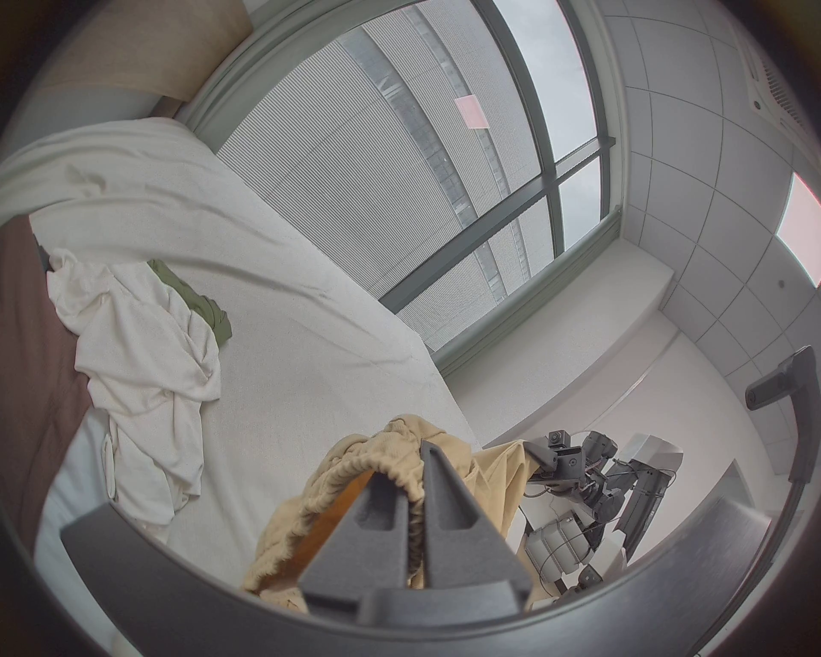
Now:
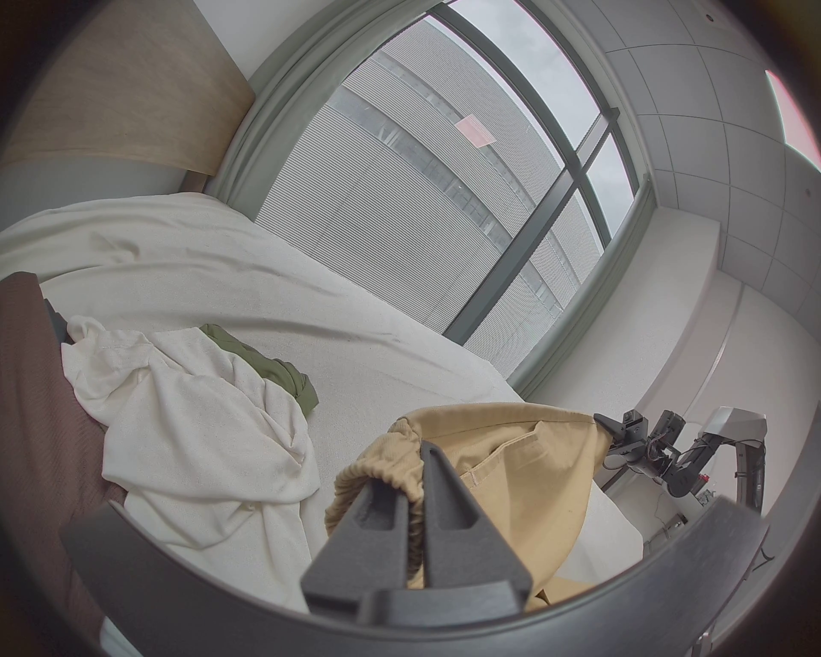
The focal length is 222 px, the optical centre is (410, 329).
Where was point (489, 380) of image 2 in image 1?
[410, 350]
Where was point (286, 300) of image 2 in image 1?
[225, 243]
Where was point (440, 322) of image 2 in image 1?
[379, 287]
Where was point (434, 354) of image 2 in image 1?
[359, 315]
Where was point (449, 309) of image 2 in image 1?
[393, 274]
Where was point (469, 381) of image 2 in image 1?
[386, 346]
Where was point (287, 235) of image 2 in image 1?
[245, 173]
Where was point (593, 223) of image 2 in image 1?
[550, 231]
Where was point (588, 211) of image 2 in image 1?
[549, 219]
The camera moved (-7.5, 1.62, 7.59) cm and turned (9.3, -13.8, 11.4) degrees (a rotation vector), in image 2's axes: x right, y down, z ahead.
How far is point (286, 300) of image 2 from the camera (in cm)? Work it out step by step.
Same point in image 1: (225, 243)
Lens distortion: too large to triangulate
Estimated depth ≈ 44.1 cm
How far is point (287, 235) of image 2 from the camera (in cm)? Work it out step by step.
Same point in image 1: (245, 173)
Lens distortion: too large to triangulate
Estimated depth ≈ 92.2 cm
